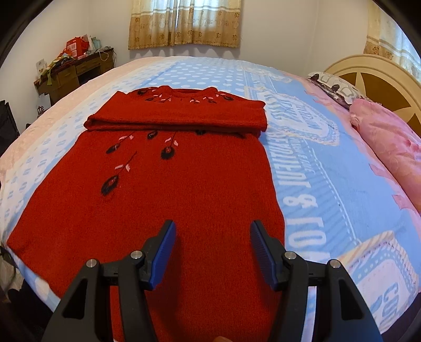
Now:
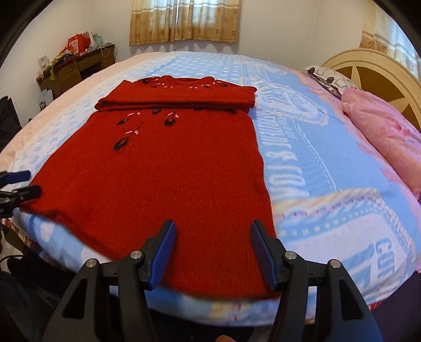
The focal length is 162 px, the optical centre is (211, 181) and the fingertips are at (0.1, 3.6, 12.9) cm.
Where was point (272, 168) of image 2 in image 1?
[291, 223]
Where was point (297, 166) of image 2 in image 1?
[317, 216]
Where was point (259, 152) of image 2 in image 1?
[275, 198]
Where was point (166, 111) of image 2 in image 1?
[164, 134]
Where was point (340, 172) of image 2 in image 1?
[359, 213]
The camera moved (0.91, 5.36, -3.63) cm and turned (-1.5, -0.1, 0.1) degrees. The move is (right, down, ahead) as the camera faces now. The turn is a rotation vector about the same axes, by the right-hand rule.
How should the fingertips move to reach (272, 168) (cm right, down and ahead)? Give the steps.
Same point in image 1: (291, 223)
Lens distortion: too large to triangulate
Depth: about 18.2 cm
Right of the camera: about 7.2 cm
Down from the camera: about -1.5 cm
Offset = (right, down, depth) - fingertips = (7.2, -1.5, 18.2) - (0.1, 3.6, 12.9) = (7.1, -5.1, 5.3) cm
Between the fingers? no
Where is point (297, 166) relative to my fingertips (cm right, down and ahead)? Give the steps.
Same point in image 1: (317, 216)
Lens distortion: too large to triangulate
Depth: about 18.5 cm
Right of the camera: about 10.9 cm
Down from the camera: about -1.9 cm
Offset = (right, down, depth) - fingertips = (10.9, -1.9, 18.5) - (0.1, 3.6, 12.9) = (10.8, -5.5, 5.6) cm
Between the fingers? no
